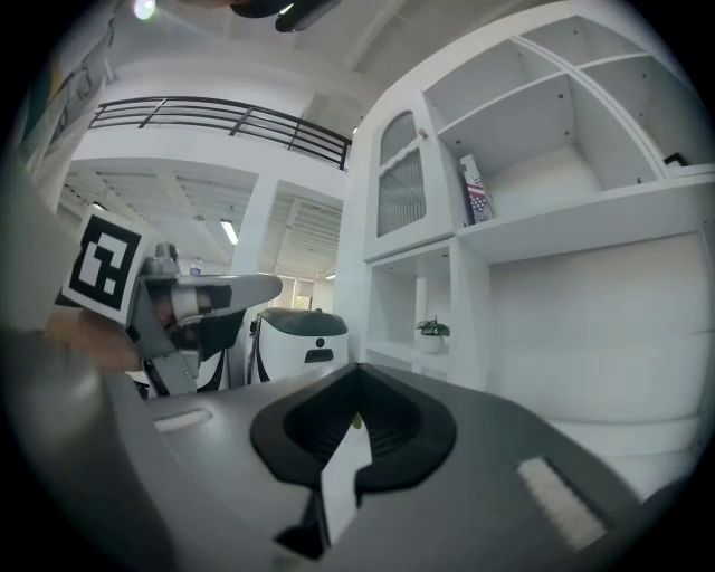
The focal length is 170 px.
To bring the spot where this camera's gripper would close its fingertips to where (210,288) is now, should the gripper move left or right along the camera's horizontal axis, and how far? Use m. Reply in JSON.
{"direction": "left", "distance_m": 0.096}

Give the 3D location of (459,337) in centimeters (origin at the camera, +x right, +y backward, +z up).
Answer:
(17.8, -26.6, -9.9)

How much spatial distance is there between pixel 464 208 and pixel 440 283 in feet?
1.05

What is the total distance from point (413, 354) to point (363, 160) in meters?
1.92

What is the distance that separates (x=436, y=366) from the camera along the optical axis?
0.942ft

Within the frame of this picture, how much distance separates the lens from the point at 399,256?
418 millimetres

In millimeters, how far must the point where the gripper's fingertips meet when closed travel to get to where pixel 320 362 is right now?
874

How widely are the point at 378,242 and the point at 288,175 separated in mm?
1771

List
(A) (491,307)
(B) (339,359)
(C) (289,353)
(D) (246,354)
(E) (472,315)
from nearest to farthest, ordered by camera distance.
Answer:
1. (E) (472,315)
2. (A) (491,307)
3. (C) (289,353)
4. (B) (339,359)
5. (D) (246,354)

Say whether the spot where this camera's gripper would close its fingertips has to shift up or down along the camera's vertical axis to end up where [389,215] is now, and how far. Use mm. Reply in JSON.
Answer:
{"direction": "up", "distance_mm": 248}

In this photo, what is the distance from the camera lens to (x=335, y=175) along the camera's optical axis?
190.8 cm

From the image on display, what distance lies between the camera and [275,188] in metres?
1.55

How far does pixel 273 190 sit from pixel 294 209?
835 millimetres

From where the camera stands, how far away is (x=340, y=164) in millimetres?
2180

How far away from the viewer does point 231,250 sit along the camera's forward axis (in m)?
3.91

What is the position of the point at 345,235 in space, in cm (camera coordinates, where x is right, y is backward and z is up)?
(-13.6, -167.4, 47.4)

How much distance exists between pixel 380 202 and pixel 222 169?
198.7 centimetres

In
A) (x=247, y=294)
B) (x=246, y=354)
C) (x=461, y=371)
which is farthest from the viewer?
(x=246, y=354)

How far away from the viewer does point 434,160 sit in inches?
13.56

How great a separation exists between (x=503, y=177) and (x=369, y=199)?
464mm

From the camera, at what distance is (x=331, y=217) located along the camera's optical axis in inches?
102.24

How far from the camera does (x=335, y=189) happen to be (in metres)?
1.89

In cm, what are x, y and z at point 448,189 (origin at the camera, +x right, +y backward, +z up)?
(19.0, -31.0, 19.8)

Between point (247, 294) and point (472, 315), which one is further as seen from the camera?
point (472, 315)

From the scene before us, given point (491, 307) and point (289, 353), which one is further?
point (289, 353)

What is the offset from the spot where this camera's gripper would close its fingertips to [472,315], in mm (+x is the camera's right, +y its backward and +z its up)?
(236, -197, -16)

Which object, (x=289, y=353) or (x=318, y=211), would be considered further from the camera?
(x=318, y=211)
